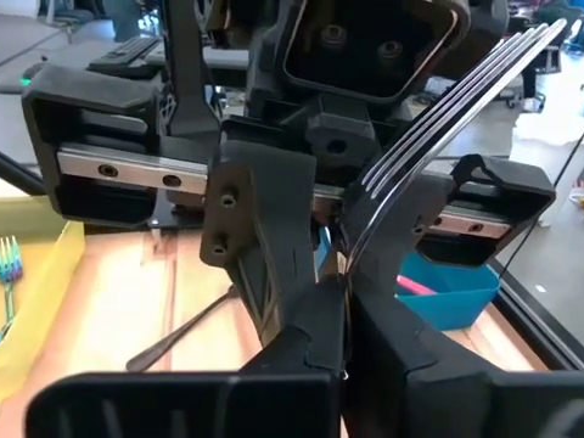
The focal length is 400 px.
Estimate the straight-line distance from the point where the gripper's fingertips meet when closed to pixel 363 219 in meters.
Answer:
0.021

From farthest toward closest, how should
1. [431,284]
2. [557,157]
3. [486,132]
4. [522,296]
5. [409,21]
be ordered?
1. [486,132]
2. [557,157]
3. [522,296]
4. [431,284]
5. [409,21]

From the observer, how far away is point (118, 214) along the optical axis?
15.7 centimetres

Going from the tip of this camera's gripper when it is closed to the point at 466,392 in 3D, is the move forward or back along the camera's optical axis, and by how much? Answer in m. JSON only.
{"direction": "back", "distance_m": 0.065}

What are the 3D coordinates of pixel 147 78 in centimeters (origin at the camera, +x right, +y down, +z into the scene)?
(-36.0, -35.2, 100.7)

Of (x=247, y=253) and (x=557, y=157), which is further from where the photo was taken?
(x=557, y=157)

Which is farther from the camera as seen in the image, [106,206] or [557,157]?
[557,157]

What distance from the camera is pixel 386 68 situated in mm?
134

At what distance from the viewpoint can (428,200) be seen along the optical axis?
0.448ft

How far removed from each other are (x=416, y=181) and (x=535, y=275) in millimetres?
2101

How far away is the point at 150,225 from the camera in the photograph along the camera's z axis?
0.561 m

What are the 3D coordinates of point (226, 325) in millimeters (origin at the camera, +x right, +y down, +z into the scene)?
(-71, 117, 436)

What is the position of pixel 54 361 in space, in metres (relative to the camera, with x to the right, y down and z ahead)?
(-0.228, 0.137, 0.386)

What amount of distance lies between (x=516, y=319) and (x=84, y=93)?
0.494 m

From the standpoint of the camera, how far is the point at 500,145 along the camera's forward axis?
331.8 cm

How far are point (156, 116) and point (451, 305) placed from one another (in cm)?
38.3

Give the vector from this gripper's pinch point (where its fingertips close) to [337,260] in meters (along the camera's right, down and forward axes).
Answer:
(-0.001, -0.006, 0.019)

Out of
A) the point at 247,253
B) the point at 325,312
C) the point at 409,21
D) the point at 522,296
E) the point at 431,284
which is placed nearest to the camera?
the point at 325,312

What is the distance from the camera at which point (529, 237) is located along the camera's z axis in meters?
2.166

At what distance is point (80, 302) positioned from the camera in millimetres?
454

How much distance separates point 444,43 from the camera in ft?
0.410

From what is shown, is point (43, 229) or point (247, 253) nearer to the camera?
point (247, 253)

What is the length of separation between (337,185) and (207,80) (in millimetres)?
404

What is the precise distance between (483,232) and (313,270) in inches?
3.58

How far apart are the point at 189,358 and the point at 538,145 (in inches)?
86.50

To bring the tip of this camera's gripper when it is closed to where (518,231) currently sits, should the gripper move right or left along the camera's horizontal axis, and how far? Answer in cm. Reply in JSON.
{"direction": "right", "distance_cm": 7.8}

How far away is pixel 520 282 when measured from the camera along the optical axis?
1.808m
